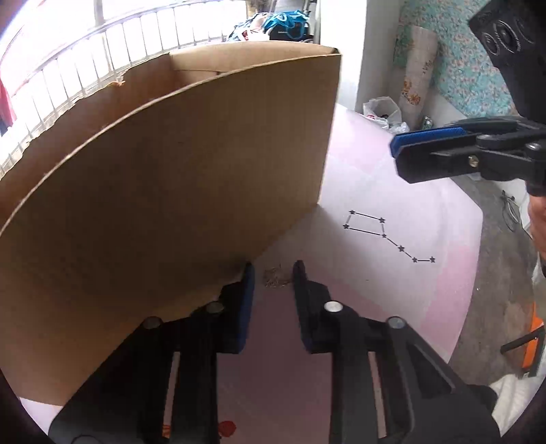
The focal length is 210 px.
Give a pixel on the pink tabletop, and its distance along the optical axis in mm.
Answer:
[392,290], 117 mm

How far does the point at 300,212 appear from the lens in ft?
0.491

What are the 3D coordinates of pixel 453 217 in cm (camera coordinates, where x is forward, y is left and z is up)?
(15.0, -17.5, 0.0)

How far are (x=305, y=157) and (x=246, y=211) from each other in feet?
0.152

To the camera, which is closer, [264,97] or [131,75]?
[264,97]

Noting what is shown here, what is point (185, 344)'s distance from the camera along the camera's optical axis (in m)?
0.053

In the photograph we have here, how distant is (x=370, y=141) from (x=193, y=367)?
26.6cm

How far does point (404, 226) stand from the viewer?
0.482ft

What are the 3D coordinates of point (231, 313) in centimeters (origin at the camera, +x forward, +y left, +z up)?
(7.4, 1.7, -3.7)

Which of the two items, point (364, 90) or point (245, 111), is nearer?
point (245, 111)

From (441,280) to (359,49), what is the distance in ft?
3.803

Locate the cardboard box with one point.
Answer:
(171, 191)

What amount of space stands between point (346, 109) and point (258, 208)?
0.277 meters

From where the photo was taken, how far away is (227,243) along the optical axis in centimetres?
10.2

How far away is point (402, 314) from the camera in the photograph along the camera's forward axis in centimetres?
10.6

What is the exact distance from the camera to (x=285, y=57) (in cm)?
9.6

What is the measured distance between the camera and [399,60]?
0.941 meters

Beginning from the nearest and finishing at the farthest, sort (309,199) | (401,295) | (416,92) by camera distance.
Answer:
(401,295) < (309,199) < (416,92)

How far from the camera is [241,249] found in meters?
0.116
